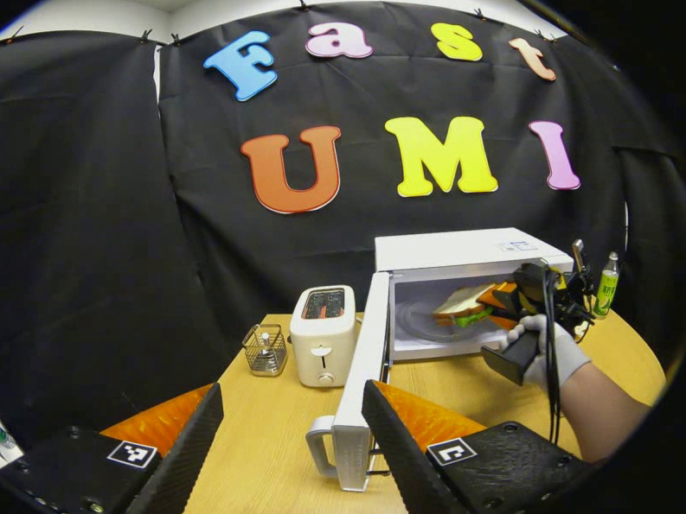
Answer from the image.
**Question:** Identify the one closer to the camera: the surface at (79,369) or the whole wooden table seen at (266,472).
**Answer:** the whole wooden table seen at (266,472)

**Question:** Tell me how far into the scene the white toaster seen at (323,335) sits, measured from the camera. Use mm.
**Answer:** roughly 450 mm

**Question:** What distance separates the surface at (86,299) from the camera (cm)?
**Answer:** roughly 47.9 cm

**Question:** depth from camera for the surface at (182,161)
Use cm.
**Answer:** roughly 72.9 cm

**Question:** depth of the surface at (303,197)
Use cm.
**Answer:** roughly 82.3 cm

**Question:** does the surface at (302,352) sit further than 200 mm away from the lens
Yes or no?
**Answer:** yes

